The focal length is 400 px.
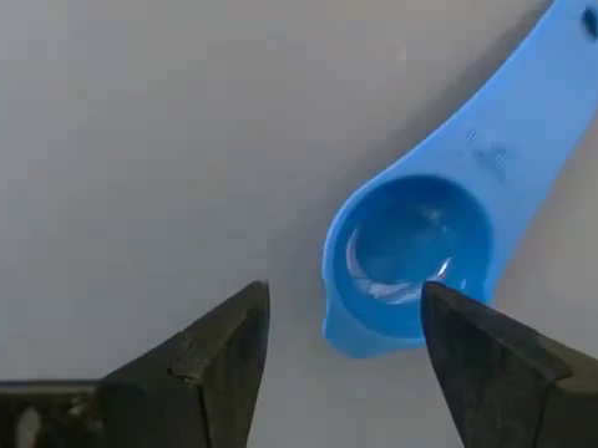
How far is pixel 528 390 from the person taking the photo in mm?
61

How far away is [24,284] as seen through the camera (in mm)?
135

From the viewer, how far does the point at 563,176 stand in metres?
0.145

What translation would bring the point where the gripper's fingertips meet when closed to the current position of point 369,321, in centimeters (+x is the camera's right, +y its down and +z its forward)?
(0.8, 0.9, 1.2)

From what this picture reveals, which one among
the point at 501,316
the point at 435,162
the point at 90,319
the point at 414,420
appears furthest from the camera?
the point at 414,420

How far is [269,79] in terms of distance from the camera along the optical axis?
5.12 inches

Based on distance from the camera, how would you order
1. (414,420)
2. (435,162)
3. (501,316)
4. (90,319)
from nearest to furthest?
(501,316) < (435,162) < (90,319) < (414,420)

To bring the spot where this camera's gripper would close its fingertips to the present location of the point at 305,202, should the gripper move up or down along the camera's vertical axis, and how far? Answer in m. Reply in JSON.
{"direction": "up", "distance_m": 0.028}

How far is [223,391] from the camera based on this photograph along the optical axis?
0.221 feet

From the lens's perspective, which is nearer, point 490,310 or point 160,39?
point 490,310

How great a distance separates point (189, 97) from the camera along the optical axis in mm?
129

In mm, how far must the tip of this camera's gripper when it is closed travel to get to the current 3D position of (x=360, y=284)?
19

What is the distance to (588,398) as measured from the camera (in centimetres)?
5.0

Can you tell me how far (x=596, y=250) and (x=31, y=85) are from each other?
0.206 metres

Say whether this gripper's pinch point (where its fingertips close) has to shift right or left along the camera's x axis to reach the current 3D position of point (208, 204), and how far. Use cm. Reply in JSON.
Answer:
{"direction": "left", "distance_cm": 4.3}

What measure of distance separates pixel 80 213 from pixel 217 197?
44 mm

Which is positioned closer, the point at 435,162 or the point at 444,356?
the point at 444,356

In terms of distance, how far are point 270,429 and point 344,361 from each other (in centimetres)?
3.9

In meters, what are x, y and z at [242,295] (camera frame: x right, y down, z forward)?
(-0.013, 0.017, 0.094)

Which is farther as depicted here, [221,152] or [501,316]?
[221,152]

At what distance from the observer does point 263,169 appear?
5.32 inches

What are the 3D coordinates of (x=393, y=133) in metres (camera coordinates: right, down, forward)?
(0.032, -0.031, 0.137)

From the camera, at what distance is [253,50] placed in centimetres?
12.8

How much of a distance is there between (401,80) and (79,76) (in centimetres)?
10.2

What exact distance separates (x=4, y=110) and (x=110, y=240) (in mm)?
50

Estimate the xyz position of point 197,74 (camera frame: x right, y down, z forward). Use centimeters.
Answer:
(-3.2, -4.7, 12.8)
